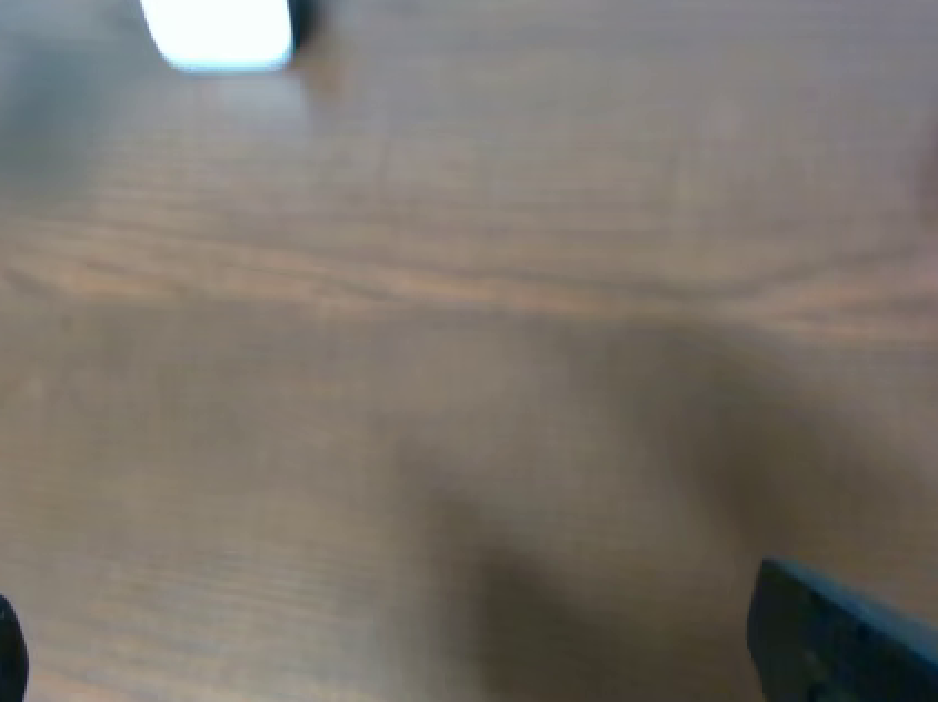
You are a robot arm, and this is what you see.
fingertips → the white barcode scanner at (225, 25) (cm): 39.9
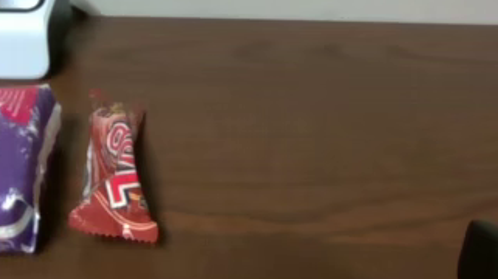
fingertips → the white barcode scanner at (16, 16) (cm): 41.4
